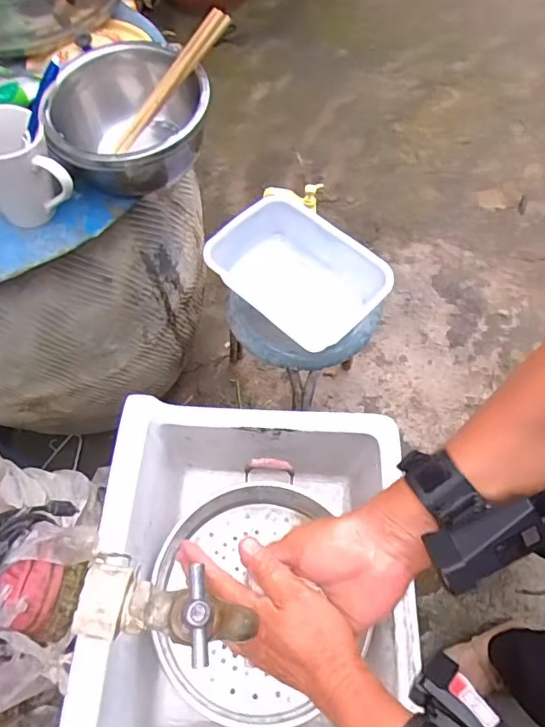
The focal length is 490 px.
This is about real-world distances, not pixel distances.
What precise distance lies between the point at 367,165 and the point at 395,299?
1.633 ft

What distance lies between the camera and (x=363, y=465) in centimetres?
85.5

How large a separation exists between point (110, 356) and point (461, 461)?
60.4 centimetres

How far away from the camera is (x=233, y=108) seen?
5.422 ft

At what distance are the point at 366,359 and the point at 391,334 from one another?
0.331 ft

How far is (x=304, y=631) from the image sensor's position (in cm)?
34.6

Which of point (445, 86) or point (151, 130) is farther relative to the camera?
point (445, 86)

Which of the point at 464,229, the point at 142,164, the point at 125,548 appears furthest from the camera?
the point at 464,229

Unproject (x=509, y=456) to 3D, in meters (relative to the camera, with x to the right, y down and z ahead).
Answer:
(0.162, 0.064, 0.339)

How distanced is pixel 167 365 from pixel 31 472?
0.401m

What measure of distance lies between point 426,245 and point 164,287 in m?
0.915

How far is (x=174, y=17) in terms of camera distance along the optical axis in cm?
188.4

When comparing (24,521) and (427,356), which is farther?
(427,356)

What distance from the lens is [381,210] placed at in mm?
1490

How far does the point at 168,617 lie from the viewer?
0.283m

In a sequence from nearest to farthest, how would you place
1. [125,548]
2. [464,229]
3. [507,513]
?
[507,513], [125,548], [464,229]

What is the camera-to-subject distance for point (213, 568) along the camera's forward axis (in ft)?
1.298

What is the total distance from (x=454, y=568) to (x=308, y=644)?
116mm

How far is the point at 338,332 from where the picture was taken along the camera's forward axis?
2.943 feet

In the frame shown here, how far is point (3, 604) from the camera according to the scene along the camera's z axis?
26.6 cm

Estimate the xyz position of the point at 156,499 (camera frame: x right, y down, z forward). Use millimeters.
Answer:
(-175, 205, 746)

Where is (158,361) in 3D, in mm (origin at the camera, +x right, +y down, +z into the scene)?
(-216, -4, 933)

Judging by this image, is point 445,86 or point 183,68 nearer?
point 183,68
